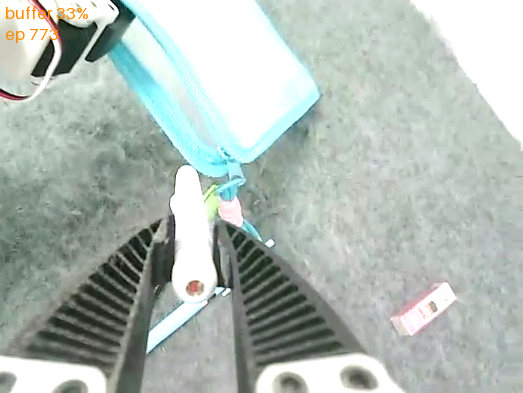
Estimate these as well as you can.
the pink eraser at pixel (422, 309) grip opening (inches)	0.8
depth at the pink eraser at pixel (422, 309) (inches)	14.6
